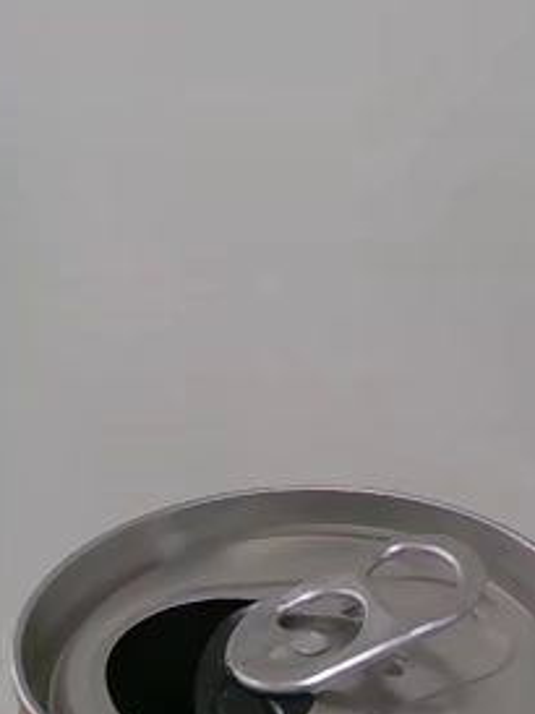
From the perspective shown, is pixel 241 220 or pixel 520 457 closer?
pixel 520 457

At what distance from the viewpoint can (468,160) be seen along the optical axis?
14.98 inches

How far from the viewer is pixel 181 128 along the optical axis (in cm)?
47.5

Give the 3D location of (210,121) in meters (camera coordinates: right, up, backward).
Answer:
(-0.025, 0.105, -0.463)

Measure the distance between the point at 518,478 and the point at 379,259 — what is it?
0.103 meters

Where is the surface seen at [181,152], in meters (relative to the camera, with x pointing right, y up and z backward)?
(-0.039, 0.094, -0.478)

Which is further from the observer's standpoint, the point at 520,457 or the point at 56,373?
the point at 56,373

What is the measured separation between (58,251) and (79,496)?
5.46 inches

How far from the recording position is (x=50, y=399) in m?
0.578

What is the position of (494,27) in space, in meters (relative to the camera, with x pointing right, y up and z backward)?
(0.081, 0.117, -0.365)

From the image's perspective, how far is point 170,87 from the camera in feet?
1.561

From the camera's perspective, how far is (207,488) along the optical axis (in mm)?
508

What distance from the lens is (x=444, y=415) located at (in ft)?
1.330

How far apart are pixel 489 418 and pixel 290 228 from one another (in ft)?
0.394

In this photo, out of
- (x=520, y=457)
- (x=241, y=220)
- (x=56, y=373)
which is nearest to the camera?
(x=520, y=457)

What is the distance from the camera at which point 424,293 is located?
1.322 feet

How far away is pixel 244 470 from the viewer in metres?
0.488

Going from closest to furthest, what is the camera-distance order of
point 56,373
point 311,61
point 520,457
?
point 520,457, point 311,61, point 56,373

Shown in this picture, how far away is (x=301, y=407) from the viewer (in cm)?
45.5

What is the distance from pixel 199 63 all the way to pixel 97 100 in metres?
0.071

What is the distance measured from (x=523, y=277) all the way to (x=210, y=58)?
0.177m

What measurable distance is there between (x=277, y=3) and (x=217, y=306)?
0.443 feet
